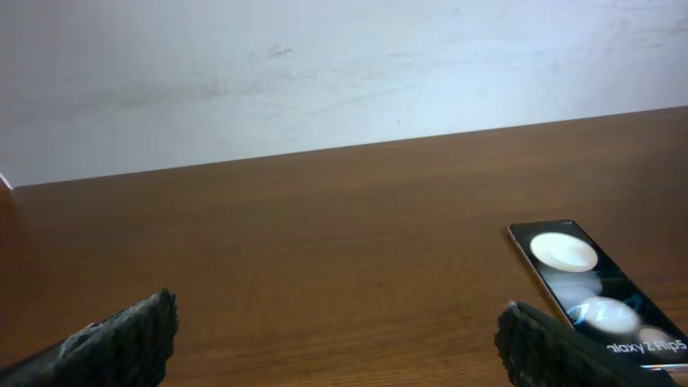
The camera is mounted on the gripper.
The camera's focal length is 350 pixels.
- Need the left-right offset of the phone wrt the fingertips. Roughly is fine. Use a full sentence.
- With respect to the gripper tips, the lateral displacement of the phone is 21 cm to the right.
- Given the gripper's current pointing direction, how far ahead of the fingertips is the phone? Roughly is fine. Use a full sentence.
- Depth-wise, along the approach, the phone lies in front of the fingers by 14 cm.
